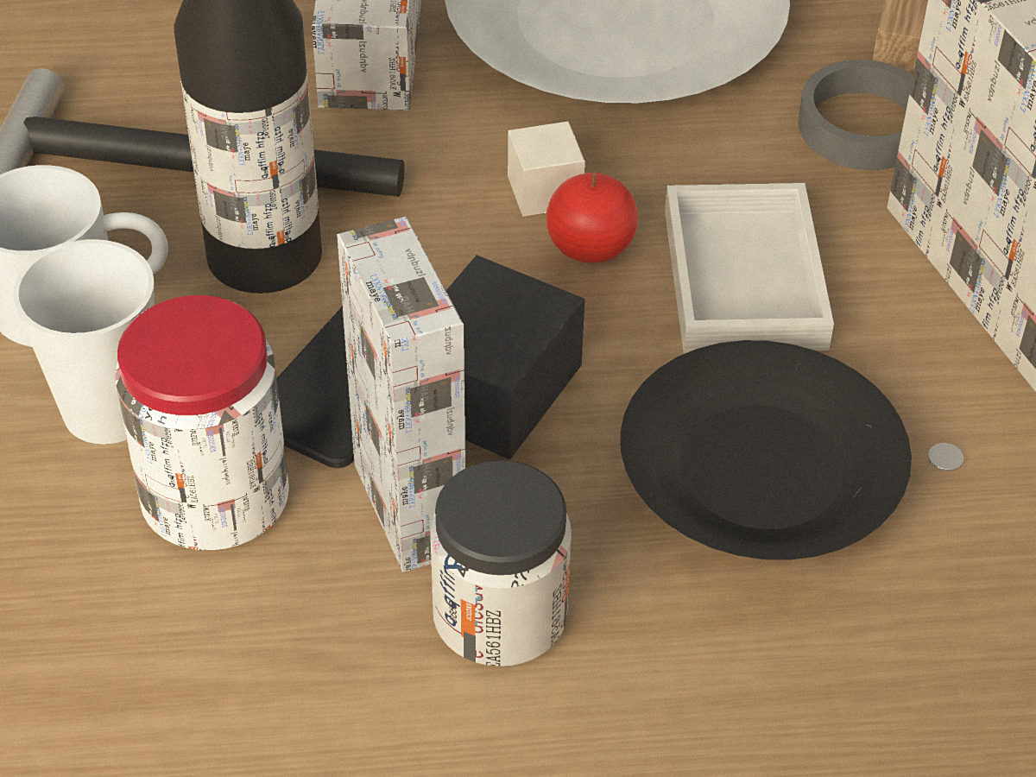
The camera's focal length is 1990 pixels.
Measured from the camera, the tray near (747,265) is 131 centimeters away.
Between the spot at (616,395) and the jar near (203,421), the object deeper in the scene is the spot at (616,395).
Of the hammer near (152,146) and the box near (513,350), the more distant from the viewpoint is the hammer.
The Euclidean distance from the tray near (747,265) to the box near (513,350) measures 21 centimeters.
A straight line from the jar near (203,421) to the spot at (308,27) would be 51 centimeters long.
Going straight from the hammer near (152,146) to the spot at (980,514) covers 60 centimeters.
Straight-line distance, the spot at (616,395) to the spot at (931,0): 31 centimeters.
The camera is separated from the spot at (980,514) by 117 centimeters.
